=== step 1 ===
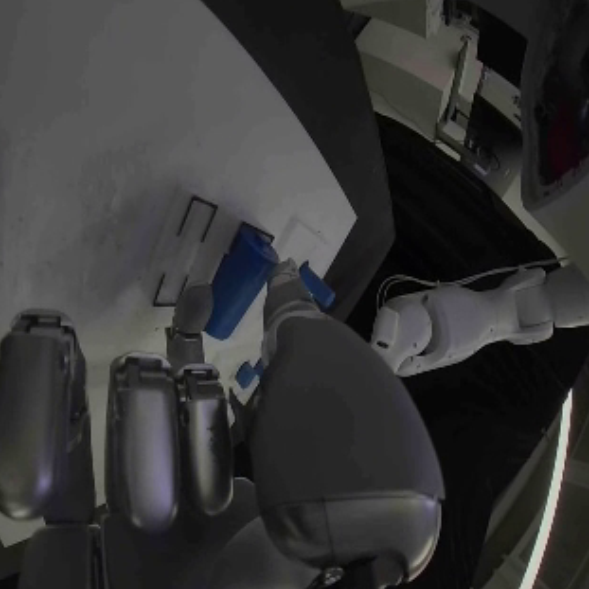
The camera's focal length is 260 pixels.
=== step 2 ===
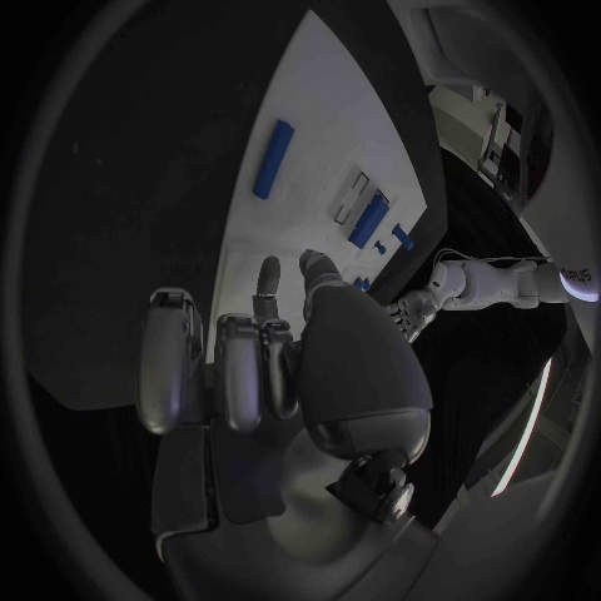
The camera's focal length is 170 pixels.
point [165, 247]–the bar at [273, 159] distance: 4.4 in.
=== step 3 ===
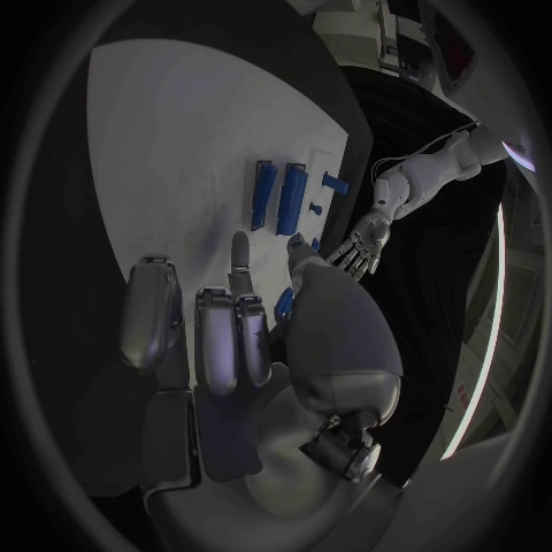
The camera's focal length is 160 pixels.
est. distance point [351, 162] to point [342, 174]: 2.9 in.
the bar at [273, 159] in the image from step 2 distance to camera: 4.2 in.
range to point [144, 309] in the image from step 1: 5.3 in.
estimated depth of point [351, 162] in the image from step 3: 13.9 in.
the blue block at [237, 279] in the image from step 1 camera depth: 6.0 in.
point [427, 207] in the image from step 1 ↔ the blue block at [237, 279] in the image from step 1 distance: 54.8 in.
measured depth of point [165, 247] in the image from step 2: 4.8 in.
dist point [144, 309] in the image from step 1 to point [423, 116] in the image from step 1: 62.1 in.
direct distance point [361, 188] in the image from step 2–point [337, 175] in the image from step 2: 1.3 in.
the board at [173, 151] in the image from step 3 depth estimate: 2.9 in.
